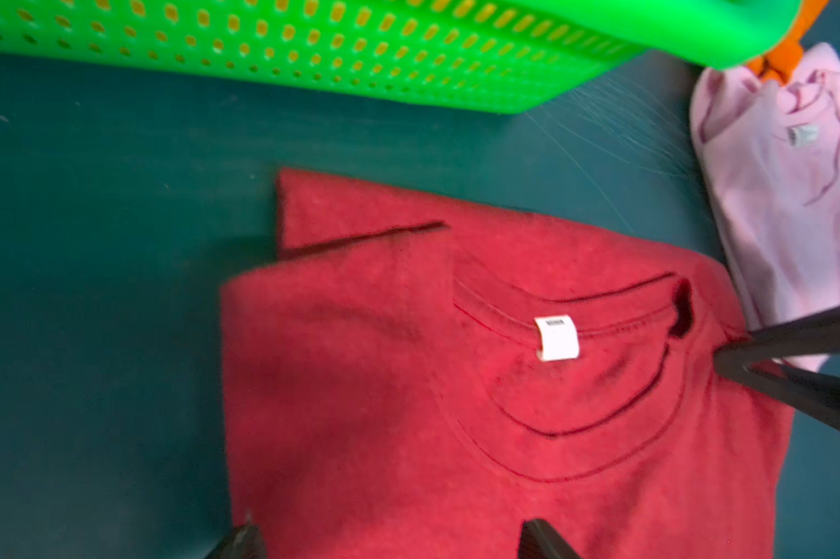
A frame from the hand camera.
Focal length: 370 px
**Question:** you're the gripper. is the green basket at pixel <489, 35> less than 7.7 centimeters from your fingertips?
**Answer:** No.

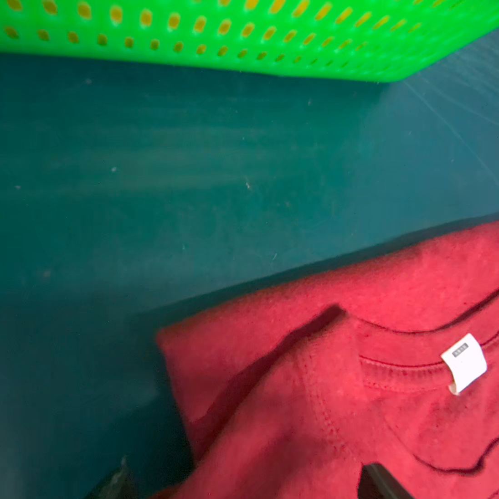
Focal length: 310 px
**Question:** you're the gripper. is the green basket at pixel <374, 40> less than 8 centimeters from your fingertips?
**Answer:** No.

